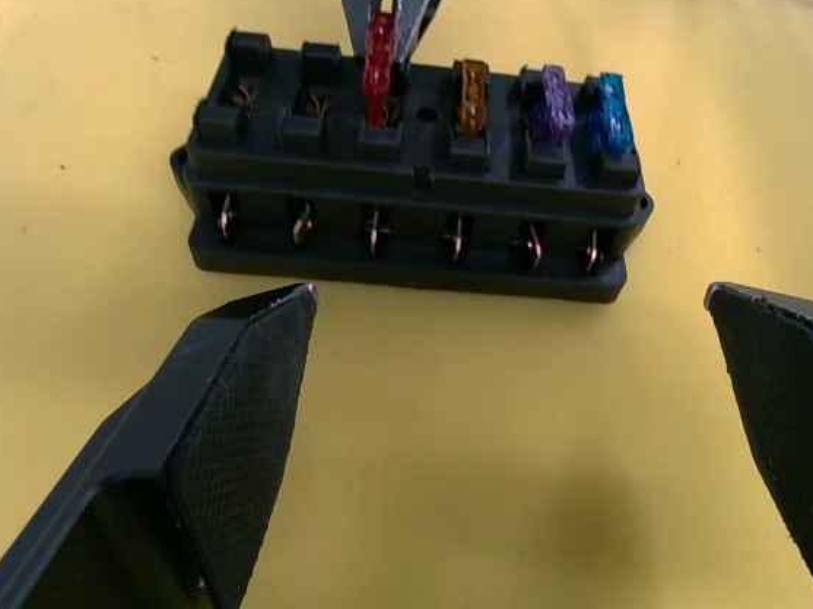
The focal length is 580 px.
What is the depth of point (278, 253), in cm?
12.0
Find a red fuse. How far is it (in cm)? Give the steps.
Location: (381, 35)
Opposite edges: (372, 126), (383, 14)
Size in the image = sqrt((383 - 372)^2 + (126 - 14)^2) = 113 px
Actual size ≈ 2.1 cm
Distance from the camera = focal length * actual size / size in the image = 580 * 2.1 / 113 = 10.8 cm
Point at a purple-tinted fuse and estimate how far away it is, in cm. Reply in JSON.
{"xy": [551, 116], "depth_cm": 11.5}
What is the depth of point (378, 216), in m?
0.118
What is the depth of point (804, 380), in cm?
7.2
